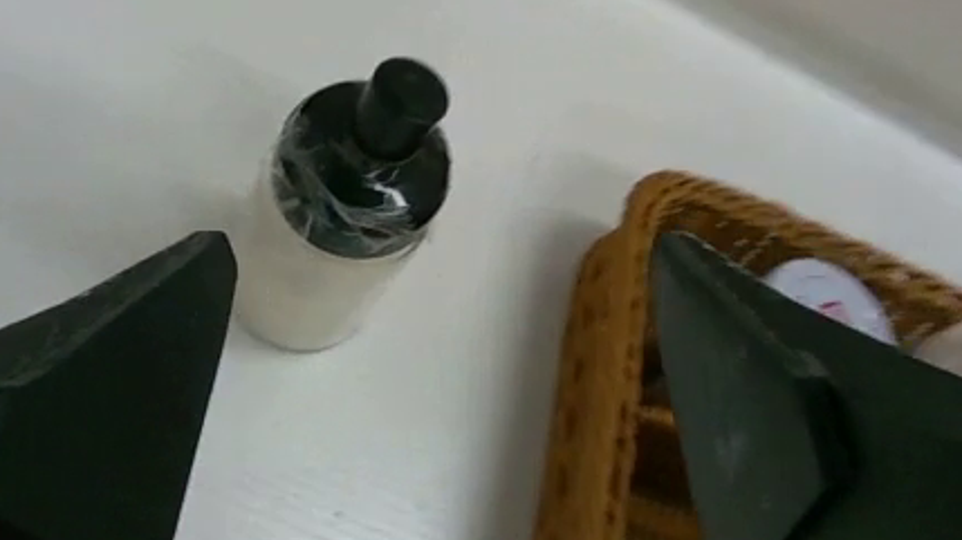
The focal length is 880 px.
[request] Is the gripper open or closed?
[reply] It's open.
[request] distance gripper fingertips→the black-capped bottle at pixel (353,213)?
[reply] 124mm
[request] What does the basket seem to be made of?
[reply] It seems to be made of brown woven wicker or a similar material.
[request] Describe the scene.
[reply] Two dark gripper fingers are spread apart over a white surface. A pale bottle with a black top stands toward the left, with some clear plastic wrap around its top. On the right is a brown woven basket holding a few items, including one with a round white top.
